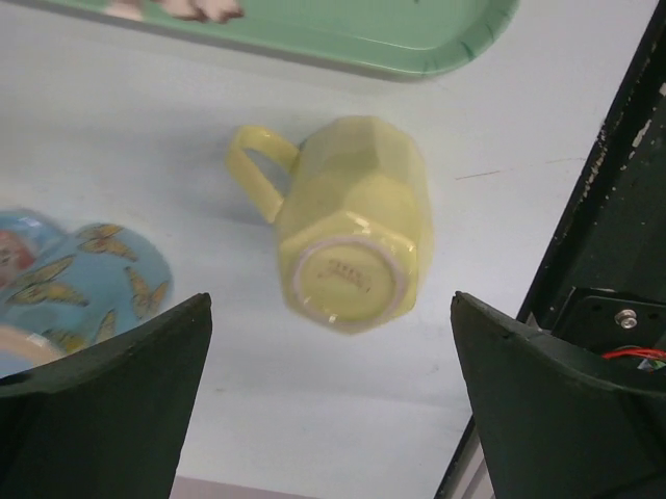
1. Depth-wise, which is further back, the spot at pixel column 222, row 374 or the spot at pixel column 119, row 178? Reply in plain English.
It would be the spot at pixel column 222, row 374.
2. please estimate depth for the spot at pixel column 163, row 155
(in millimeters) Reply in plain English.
Its depth is about 266 mm.
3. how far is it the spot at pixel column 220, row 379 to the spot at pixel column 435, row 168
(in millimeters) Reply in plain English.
I get 274 mm.
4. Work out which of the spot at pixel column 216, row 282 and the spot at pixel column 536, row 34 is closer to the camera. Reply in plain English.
Pretty sure it's the spot at pixel column 536, row 34.
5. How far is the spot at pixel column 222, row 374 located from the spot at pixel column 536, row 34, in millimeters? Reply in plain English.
Looks like 352 mm.
